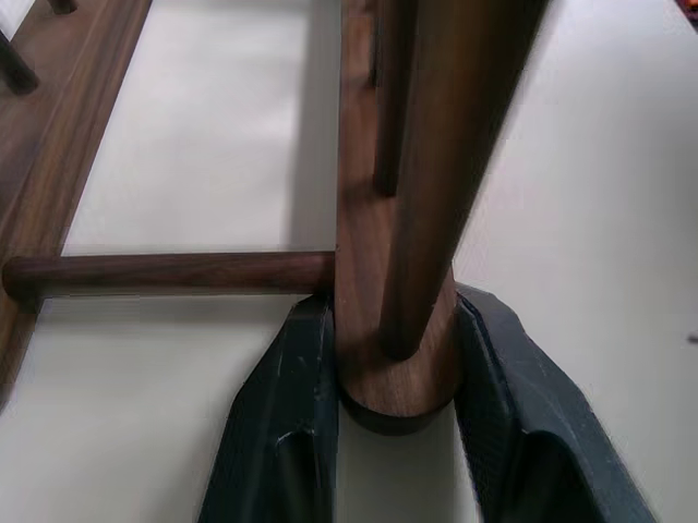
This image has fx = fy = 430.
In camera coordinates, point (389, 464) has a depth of 8.9 cm.
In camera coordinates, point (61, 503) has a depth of 8.8 cm.
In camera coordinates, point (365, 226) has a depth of 9.5 cm.
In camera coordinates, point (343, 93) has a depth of 11.8 cm.
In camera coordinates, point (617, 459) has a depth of 5.5 cm.
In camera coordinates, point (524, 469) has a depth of 6.1 cm.
